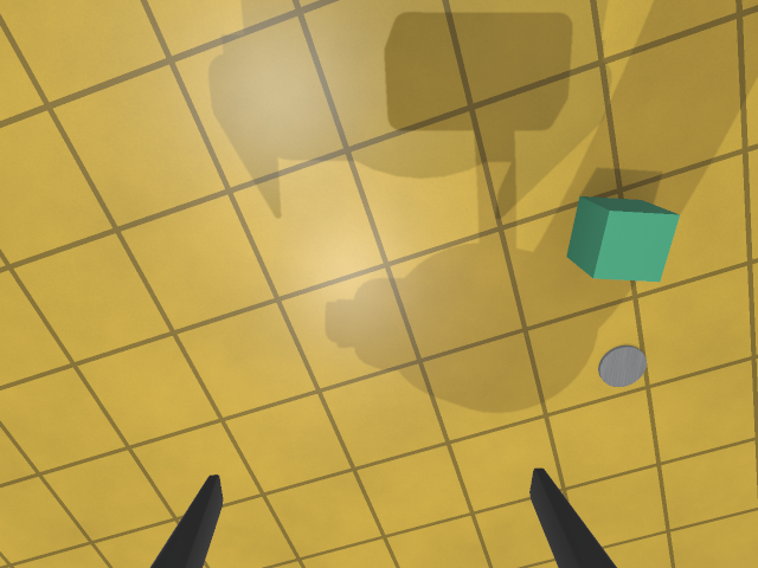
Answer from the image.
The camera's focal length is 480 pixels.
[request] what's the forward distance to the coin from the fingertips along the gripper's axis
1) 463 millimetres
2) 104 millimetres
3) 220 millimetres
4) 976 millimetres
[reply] 2
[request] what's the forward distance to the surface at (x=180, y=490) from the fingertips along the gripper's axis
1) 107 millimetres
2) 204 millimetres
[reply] 1
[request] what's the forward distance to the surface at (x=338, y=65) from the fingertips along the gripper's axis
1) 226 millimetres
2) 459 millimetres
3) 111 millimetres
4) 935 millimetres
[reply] 3
